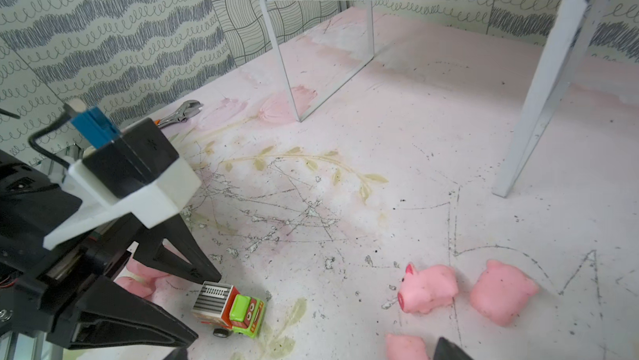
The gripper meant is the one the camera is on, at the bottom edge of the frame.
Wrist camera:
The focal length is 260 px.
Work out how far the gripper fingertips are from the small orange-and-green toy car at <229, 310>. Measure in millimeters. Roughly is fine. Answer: 140 millimeters
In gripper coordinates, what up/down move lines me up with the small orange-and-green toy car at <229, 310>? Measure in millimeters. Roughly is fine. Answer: down: 77 millimeters
